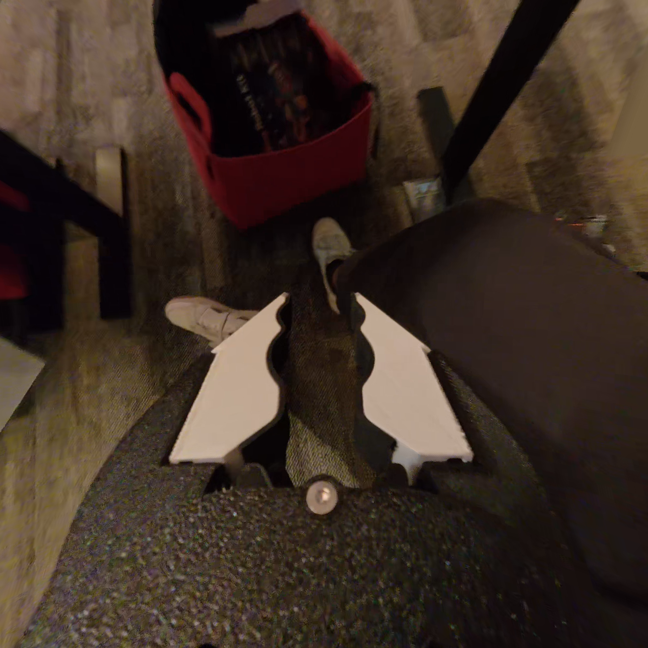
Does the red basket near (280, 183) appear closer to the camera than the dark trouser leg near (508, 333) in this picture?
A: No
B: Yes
A: No
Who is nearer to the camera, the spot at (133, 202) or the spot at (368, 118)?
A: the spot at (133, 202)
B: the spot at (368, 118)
B: the spot at (368, 118)
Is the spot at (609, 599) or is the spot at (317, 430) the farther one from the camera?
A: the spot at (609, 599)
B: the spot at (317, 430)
B: the spot at (317, 430)
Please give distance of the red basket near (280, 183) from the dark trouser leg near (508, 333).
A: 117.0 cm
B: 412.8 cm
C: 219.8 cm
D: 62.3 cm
D: 62.3 cm
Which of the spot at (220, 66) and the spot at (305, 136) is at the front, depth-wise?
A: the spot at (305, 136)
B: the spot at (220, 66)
B: the spot at (220, 66)
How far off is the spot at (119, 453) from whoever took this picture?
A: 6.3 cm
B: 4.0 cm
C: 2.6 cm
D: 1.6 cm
A: 6.3 cm
